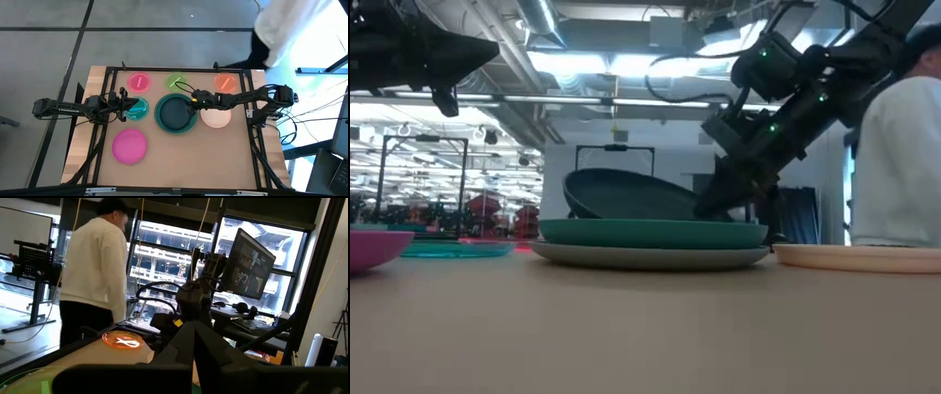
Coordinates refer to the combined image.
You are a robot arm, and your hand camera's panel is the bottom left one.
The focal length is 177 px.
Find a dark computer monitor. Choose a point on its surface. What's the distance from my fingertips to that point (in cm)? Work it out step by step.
Where the fingertips would meet: at (191, 328), depth: about 11.0 cm
Dark computer monitor: at (251, 265), depth: about 113.5 cm
Ahead = object depth - fingertip depth = 113.5 - 11.0 = 102.5 cm
Right of the fingertips: about 48.1 cm
Down from the fingertips: about -23.0 cm
Distance = sqrt(ahead^2 + right^2 + down^2) = sqrt(102.5^2 + 48.1^2 + (-23.0)^2) = 115.5 cm
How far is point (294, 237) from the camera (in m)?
3.095
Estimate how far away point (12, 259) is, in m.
2.060
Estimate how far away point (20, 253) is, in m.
2.014
